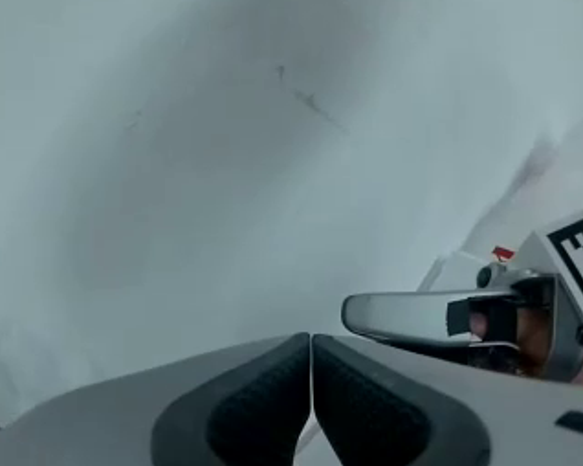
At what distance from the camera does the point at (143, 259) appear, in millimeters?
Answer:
approx. 341 millimeters
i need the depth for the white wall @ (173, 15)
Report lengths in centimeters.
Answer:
approx. 24.0 centimeters
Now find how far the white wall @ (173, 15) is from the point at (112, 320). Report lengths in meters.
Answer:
approx. 0.403 meters
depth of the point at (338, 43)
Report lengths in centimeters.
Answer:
approx. 31.1 centimeters
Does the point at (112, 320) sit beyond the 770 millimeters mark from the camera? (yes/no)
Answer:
no
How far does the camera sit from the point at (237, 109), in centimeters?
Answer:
approx. 30.7 centimeters
